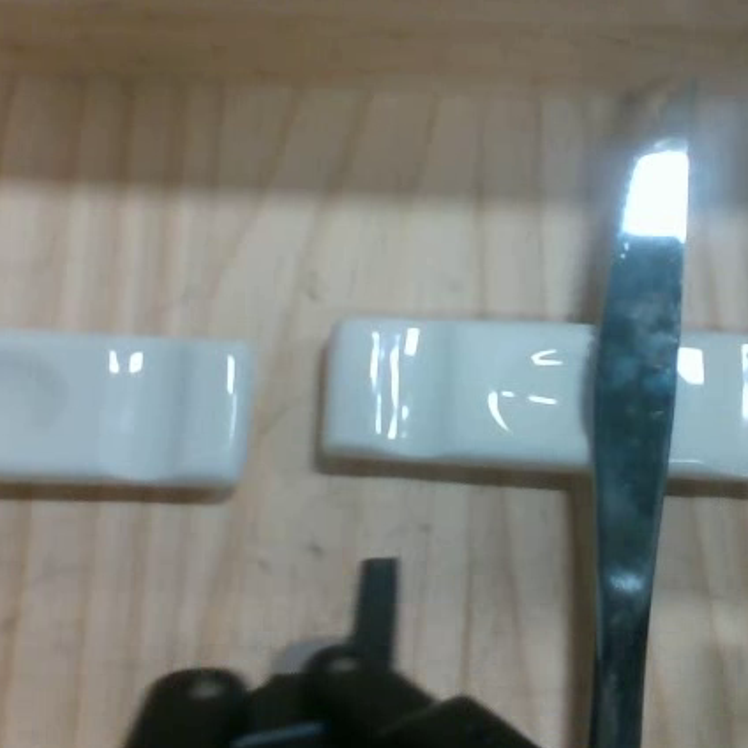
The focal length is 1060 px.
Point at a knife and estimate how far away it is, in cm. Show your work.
Pixel: (641, 325)
Edges: (593, 424), (670, 430)
Size in pixels = √((670 - 593)² + (430 - 424)²) = 77 px
True size ≈ 1.7 cm
Depth = focal length · true size / size in pixels = 1060 · 1.7 / 77 = 23.4 cm
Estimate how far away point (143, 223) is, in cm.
26.0
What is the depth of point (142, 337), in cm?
24.1
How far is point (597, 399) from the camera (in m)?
0.238
